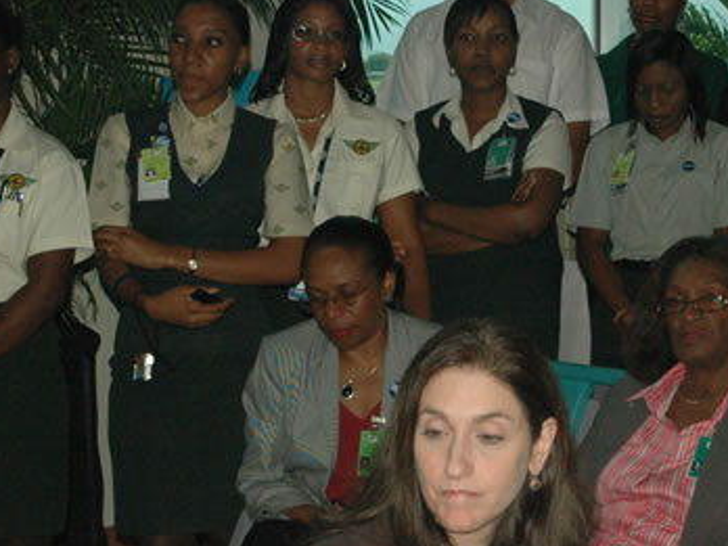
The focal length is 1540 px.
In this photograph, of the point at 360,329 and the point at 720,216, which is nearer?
the point at 360,329

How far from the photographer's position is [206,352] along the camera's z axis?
13.0 ft

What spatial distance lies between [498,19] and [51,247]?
1.54 meters

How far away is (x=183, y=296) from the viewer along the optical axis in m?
3.92

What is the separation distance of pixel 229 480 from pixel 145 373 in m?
0.34

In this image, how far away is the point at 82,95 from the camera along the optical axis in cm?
487

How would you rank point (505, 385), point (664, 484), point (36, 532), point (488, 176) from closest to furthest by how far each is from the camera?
point (505, 385), point (664, 484), point (36, 532), point (488, 176)

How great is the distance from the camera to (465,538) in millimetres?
2171

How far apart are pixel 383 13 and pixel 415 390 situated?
11.4 feet

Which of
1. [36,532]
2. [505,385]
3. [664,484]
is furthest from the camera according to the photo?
[36,532]

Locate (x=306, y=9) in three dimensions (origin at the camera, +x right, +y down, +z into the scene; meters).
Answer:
(-0.16, -0.74, 4.35)

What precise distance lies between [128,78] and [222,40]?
923 millimetres

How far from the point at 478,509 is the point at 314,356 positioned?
149 centimetres

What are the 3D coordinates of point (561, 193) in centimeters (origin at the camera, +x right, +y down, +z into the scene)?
(60, -24, 463)

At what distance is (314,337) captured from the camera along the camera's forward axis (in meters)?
3.64

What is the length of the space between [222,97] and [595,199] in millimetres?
1478

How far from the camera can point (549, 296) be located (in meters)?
4.67

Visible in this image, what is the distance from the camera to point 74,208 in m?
3.94

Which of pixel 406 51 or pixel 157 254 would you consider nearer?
pixel 157 254

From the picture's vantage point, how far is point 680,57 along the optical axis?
16.2ft

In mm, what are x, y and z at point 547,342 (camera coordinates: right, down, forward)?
(548, 207, 4605)

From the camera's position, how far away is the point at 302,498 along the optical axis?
3.51 m

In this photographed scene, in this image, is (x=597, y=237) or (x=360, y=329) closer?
(x=360, y=329)
